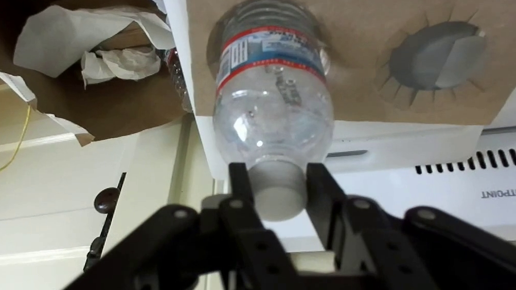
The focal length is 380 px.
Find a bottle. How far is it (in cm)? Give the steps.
Position in the image: (273, 115)
Edges: (214, 108), (332, 108)
Apparent size = 332 - 214 = 118 px
Actual size ~ 5.7 cm
Depth = focal length * actual size / apparent size = 380 * 5.7 / 118 = 18.4 cm
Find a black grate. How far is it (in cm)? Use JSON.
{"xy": [490, 159], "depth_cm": 42.2}
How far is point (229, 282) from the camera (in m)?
0.113
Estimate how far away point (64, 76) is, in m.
0.614
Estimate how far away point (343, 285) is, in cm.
9.2
